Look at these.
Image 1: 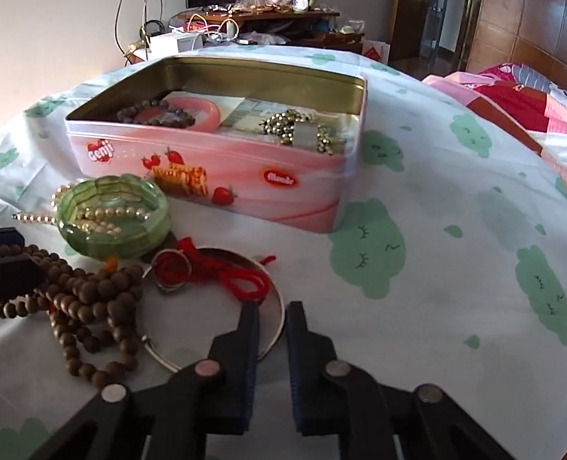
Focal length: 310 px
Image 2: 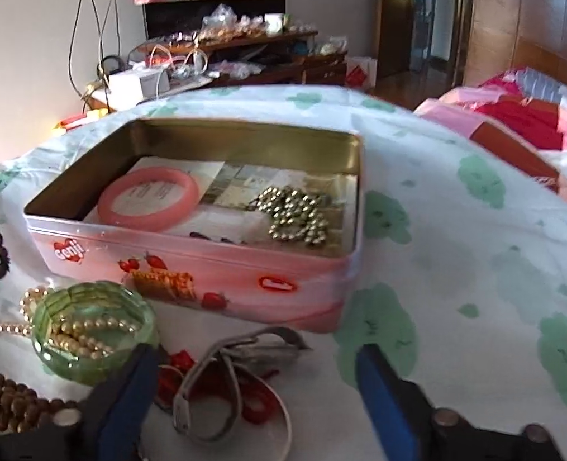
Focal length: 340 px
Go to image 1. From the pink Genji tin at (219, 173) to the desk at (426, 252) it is five inches.
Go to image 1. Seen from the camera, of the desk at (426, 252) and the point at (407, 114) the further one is the point at (407, 114).
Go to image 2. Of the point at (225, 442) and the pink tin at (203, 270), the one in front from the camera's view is the point at (225, 442).
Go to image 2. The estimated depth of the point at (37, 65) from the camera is forty-one inches.
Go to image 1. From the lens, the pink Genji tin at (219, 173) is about six inches away.
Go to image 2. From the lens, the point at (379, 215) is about nine inches away.
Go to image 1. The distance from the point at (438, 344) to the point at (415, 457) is three inches.
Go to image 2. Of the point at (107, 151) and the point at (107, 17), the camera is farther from the point at (107, 17).
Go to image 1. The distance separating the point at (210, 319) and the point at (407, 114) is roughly eleven inches.
